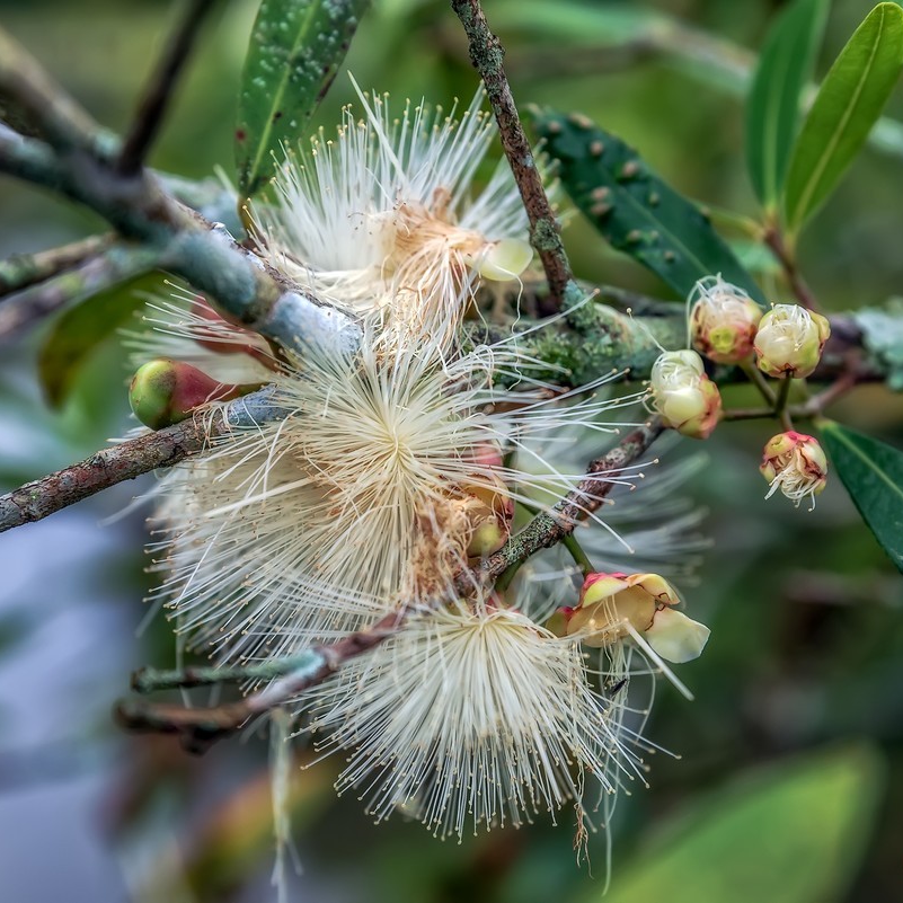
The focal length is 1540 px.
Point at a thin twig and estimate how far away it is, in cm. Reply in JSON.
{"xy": [253, 704], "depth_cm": 15.0}
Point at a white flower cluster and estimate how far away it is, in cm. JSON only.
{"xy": [405, 496], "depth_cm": 18.5}
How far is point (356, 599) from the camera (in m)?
0.183
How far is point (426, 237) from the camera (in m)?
0.199
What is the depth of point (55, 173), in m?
0.144
